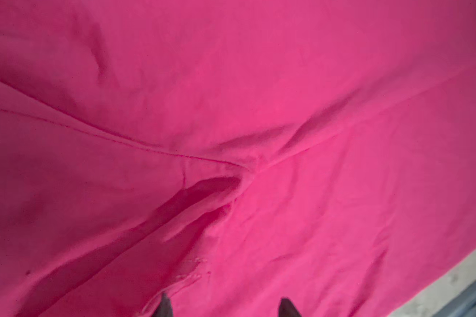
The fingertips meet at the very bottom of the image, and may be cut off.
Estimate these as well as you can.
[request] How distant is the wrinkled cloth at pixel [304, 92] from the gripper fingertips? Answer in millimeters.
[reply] 137 millimetres.
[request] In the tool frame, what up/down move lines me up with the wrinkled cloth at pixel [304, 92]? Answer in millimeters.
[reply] Up by 58 millimetres.
